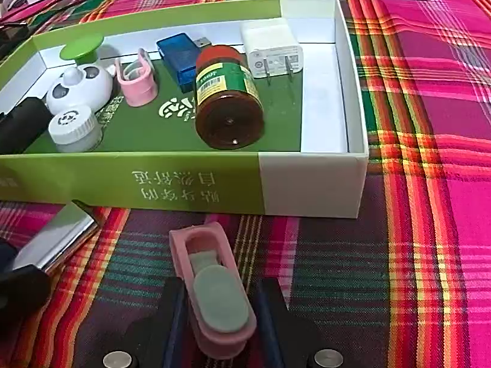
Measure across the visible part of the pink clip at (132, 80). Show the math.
Actual size ≈ 2.1 cm
Endpoints: (119, 86), (153, 72)
Size in pixels = √((153 − 119)² + (86 − 72)²) = 37 px
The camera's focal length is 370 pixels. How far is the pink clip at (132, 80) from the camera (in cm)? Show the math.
Distance = focal length × actual size / size in pixels = 370 × 2.1 / 37 = 21.0 cm
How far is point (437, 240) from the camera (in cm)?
12.7
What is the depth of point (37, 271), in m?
0.13
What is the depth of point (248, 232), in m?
0.15
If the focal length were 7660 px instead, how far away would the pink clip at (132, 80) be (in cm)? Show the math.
Distance = focal length × actual size / size in pixels = 7660 × 2.1 / 37 = 434.8 cm
